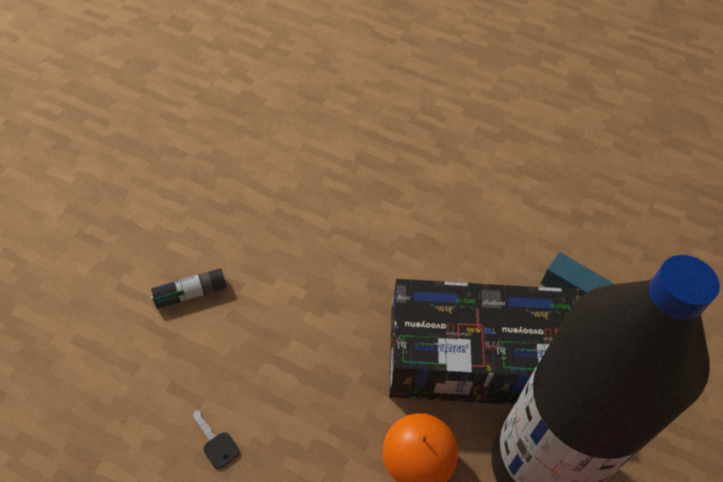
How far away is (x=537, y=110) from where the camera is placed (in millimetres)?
865

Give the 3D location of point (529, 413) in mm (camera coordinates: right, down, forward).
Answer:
(119, 122, 500)

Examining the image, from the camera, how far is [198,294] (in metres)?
0.689

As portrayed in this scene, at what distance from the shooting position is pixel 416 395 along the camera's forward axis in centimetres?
64.1

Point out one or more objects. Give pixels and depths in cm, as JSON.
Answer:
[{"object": "box", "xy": [471, 338], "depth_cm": 61.4}, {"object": "bottle", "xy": [611, 378], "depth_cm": 40.1}]

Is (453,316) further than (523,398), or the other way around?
(453,316)

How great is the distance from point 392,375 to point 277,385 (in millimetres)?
110

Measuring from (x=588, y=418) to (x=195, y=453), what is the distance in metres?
0.345

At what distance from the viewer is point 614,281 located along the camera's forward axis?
729mm

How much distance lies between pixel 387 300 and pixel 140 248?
0.261 m

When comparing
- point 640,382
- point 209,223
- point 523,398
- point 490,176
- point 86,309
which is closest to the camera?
point 640,382

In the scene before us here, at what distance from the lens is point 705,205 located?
2.592 feet

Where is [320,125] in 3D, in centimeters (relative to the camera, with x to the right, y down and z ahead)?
(-4.9, -13.7, 83.8)

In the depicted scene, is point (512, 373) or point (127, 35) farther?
point (127, 35)

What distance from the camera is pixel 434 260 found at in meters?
0.736

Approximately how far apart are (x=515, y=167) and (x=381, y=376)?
11.95 inches

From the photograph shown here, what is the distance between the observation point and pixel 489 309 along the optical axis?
0.631 meters

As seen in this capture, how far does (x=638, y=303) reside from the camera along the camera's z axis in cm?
38.6
